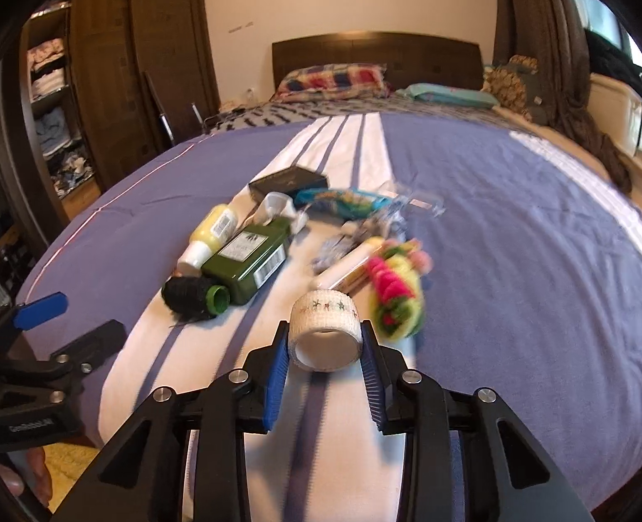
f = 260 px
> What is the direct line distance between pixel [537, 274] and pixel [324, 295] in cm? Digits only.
16.5
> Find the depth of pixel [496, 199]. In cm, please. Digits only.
24.0
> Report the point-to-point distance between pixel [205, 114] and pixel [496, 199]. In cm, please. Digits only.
206.5
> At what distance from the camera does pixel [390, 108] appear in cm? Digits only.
83.7
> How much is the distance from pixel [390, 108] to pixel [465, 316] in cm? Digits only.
95.5
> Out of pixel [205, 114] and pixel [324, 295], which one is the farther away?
pixel [205, 114]
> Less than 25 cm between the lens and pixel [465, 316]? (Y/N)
Y
